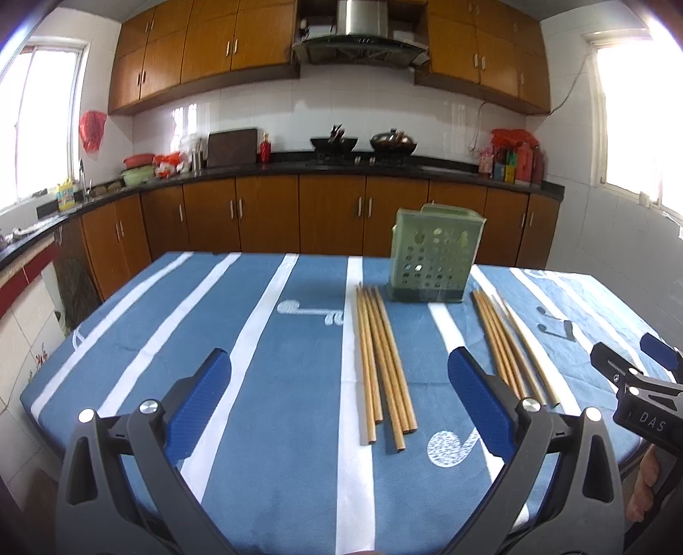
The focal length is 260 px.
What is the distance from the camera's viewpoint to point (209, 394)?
0.085 metres

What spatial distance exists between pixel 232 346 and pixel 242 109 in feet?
6.502

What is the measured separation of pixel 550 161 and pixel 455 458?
89.12 inches

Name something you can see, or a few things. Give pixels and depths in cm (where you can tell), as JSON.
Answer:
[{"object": "dark cutting board", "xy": [232, 147], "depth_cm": 165.4}, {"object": "red bottle", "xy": [265, 149], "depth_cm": 167.1}, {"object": "red bag", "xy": [91, 129]}, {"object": "steel range hood", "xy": [361, 25]}]

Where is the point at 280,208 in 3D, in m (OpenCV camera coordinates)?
(-0.337, -0.394, 1.412)

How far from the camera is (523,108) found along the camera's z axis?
139.3cm

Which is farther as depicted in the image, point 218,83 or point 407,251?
point 218,83

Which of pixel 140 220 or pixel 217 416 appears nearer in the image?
pixel 217 416

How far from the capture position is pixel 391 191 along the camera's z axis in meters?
1.387

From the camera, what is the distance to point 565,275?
1.668ft

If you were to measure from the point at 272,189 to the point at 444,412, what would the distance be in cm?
139.1

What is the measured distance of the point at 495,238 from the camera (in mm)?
1512

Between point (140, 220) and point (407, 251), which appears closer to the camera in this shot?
point (407, 251)

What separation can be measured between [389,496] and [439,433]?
75 millimetres

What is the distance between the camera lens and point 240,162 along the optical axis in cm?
169.9

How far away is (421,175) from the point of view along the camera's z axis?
134.4cm

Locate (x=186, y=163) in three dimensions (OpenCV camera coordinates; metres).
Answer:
(-1.217, -0.908, 1.661)

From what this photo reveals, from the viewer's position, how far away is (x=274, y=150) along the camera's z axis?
1.746 meters
